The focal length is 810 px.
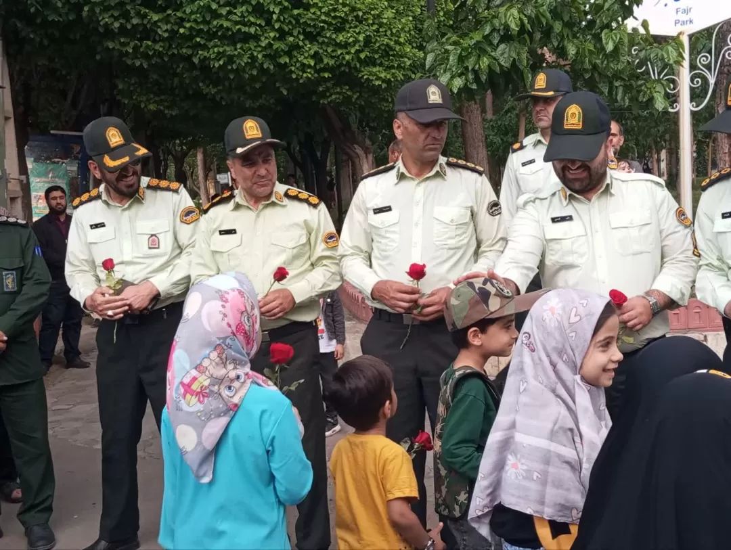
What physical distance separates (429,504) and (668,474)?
10.0 feet

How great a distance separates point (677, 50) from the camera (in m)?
6.26

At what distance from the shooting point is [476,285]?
303 centimetres

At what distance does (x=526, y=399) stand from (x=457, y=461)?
505mm

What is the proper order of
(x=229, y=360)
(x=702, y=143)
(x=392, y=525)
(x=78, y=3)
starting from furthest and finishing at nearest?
(x=702, y=143) → (x=78, y=3) → (x=392, y=525) → (x=229, y=360)

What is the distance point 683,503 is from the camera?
1.76 meters

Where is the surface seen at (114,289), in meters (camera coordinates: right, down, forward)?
(-1.26, 0.07, 4.02)

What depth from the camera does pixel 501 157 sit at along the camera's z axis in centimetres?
1933

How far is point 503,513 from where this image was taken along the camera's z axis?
257cm

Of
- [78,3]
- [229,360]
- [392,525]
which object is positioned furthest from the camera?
[78,3]

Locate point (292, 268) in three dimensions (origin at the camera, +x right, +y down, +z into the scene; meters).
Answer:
(-0.36, -0.03, 3.94)

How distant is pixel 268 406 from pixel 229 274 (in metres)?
0.48

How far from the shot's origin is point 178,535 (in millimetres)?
2676

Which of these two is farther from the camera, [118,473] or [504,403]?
[118,473]

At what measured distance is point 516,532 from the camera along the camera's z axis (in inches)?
99.8

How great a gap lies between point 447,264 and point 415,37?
35.1ft

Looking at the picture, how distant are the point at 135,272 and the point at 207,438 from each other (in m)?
1.85

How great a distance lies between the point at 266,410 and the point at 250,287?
16.7 inches

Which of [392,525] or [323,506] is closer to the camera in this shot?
[392,525]

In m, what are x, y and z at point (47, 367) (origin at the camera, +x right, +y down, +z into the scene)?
(-3.37, 0.98, 8.54)

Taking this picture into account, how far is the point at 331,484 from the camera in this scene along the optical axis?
199 inches

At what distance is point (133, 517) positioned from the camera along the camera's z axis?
13.8ft

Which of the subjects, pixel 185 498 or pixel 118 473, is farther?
pixel 118 473
